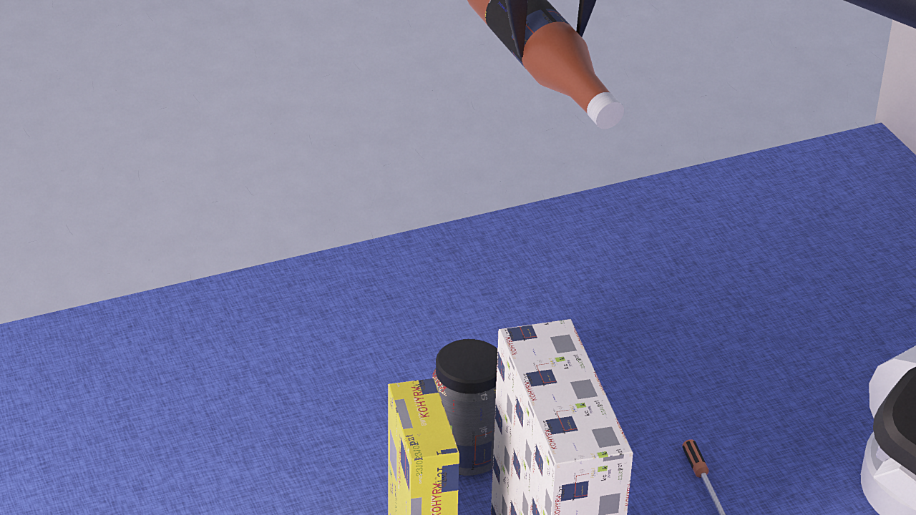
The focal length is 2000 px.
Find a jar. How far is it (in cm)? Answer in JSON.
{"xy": [469, 400], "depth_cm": 164.5}
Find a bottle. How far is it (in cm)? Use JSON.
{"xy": [554, 56], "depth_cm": 189.2}
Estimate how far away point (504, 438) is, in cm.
156.4
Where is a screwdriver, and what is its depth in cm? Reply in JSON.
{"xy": [700, 470], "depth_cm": 169.8}
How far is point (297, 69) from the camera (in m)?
3.82
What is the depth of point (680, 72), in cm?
383.5
